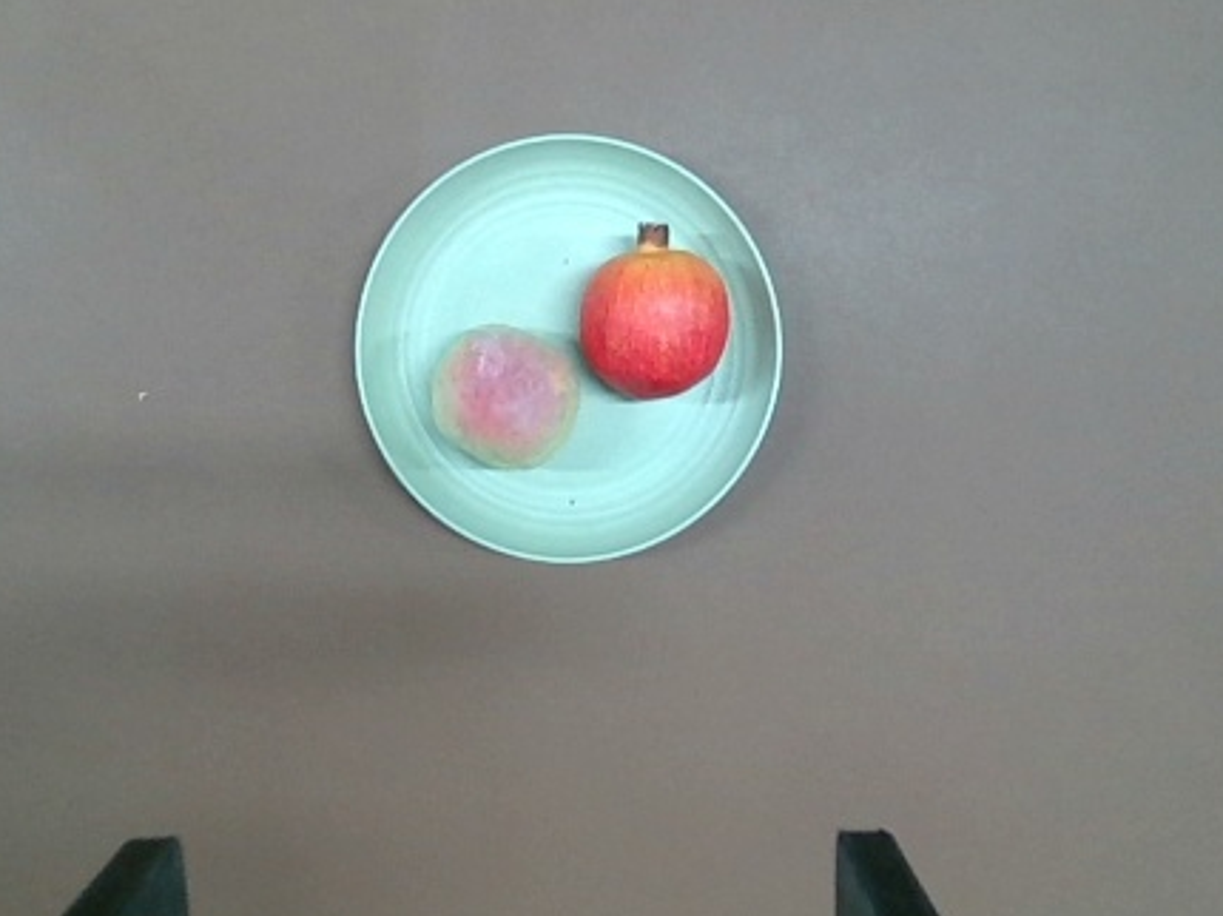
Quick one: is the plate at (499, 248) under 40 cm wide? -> Yes.
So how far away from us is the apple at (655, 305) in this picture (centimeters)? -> 53.2 cm.
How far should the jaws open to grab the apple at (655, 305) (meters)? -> 0.079 m.
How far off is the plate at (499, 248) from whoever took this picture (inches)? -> 23.4 in.
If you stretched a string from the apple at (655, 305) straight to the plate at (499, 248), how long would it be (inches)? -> 4.3 in.
